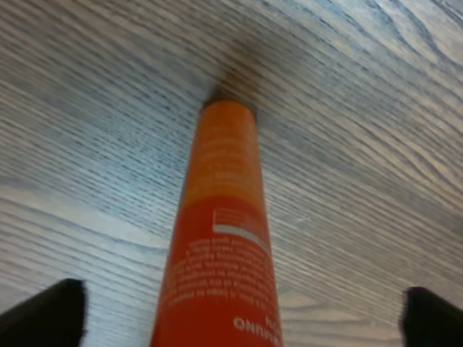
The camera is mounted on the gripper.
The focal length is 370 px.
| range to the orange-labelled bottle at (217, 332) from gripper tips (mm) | 32 |
